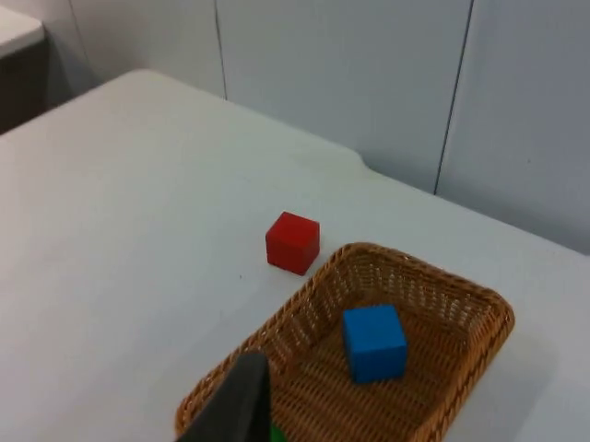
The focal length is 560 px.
- If the red cube at <293, 235> were picked up and set down at the woven wicker basket at <457, 322>, which way would it have moved across the image: left or right?
- Right.
- Is the blue square block at <375, 344> narrow enough relative to a 9 cm gripper opening? (Y/N)
- Y.
- Which direction in the image, down or up, should the woven wicker basket at <457, 322> be moved toward the red cube at <293, 235>?
- Up.
- Answer down or up: on screen, which way is the red cube at <293, 235> from the blue square block at <375, 344>?
- Up.
